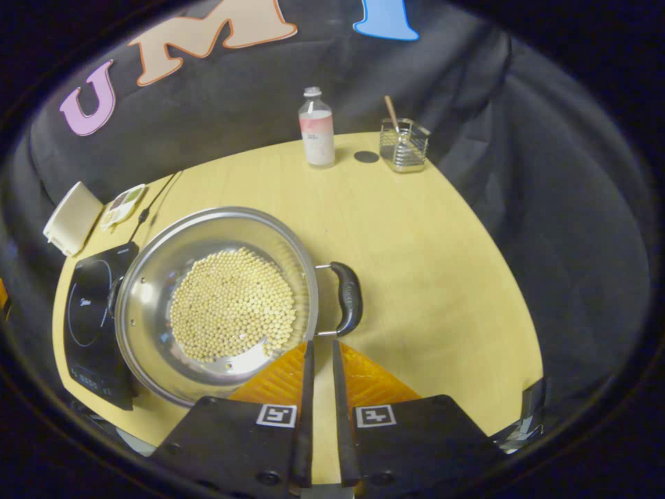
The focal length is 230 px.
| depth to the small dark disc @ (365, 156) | 0.46 m |
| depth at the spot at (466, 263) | 0.29 m |
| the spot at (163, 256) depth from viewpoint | 0.25 m |
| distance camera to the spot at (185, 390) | 0.15 m |
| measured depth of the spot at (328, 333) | 0.24 m |
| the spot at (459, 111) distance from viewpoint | 0.44 m |
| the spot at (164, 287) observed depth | 0.26 m |
